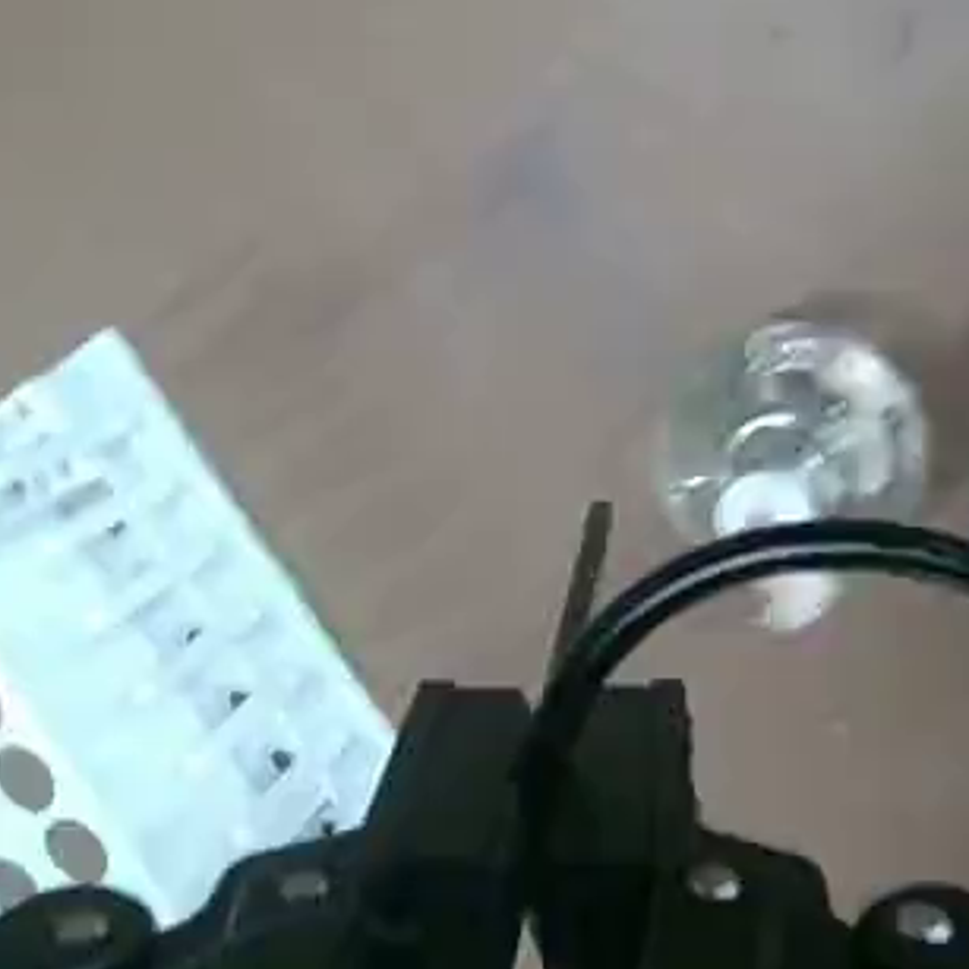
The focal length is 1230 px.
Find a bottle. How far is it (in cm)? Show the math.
Location: (778, 389)
Edges: (660, 439), (923, 410)
Size in the image = sqrt((923 - 660)^2 + (439 - 410)^2) = 265 px
Physical size: about 8.4 cm
Depth = focal length * physical size / size in the image = 1230 * 8.4 / 265 = 39.0 cm
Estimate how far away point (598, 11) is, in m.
0.374
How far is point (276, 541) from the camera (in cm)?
44.6
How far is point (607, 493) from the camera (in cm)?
40.9
